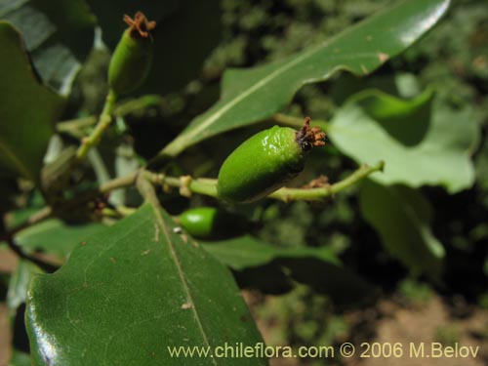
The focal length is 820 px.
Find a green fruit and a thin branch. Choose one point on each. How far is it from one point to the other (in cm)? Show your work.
Green fruit: at (265, 162), depth ≈ 9.9 cm
Thin branch: at (278, 194), depth ≈ 11.3 cm
Offset in the image plane ≈ 0.5 cm
Depth offset = 11.3 - 9.9 = 1.4 cm
Distance = √(offset in the image plane² + depth offset²) = √(0.5² + 1.4²) = 1.5 cm
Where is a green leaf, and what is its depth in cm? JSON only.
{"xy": [289, 269], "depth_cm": 14.7}
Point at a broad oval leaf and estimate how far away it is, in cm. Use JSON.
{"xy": [409, 139], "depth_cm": 16.5}
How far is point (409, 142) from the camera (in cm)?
16.5
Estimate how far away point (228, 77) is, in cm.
15.0
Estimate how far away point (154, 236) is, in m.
0.113
